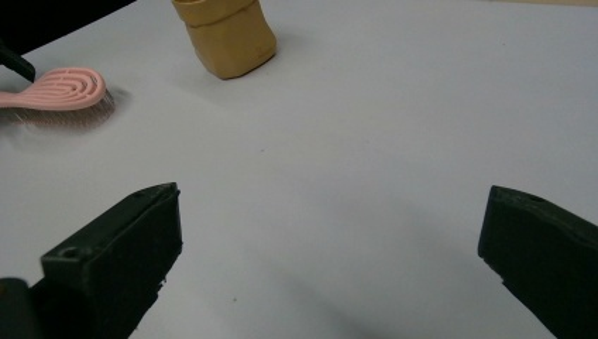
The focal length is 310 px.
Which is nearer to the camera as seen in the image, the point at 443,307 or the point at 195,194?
the point at 443,307

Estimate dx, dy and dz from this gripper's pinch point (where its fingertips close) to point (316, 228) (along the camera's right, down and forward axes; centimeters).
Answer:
(0.2, 2.8, 6.8)

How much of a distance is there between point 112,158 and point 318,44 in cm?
23.2

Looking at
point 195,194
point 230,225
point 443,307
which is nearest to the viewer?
point 443,307

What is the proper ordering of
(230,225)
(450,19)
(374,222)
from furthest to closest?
(450,19)
(230,225)
(374,222)

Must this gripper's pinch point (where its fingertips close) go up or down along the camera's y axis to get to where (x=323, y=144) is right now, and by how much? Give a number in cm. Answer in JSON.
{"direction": "up", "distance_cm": 2.5}

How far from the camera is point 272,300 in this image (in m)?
0.158

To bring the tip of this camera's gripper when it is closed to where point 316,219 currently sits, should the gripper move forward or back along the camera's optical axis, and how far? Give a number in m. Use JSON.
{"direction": "forward", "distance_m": 0.072}

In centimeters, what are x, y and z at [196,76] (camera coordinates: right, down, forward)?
(-11.2, -10.2, 33.7)

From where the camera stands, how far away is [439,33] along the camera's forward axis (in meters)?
0.297

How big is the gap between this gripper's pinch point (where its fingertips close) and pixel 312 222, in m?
0.076

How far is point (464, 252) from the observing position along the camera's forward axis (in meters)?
0.153

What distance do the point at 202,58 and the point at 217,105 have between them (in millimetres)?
59

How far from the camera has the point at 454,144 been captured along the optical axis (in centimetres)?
19.9

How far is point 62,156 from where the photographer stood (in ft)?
0.947

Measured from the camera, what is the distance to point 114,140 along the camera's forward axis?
0.286m

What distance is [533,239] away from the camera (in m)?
0.072

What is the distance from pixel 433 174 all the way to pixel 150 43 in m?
0.426

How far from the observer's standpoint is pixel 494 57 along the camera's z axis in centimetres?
25.4

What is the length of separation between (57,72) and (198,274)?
0.312 m

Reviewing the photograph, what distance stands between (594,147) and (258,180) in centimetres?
20.4

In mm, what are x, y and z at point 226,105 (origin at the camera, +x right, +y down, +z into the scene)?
(-68, -60, 287)

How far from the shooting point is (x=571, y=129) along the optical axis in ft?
0.617

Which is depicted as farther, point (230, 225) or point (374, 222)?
point (230, 225)

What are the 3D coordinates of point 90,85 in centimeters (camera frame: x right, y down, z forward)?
(-21.0, -8.5, 30.7)

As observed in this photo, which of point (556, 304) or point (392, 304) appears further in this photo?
point (392, 304)

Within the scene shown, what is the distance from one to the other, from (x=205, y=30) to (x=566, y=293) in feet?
0.980
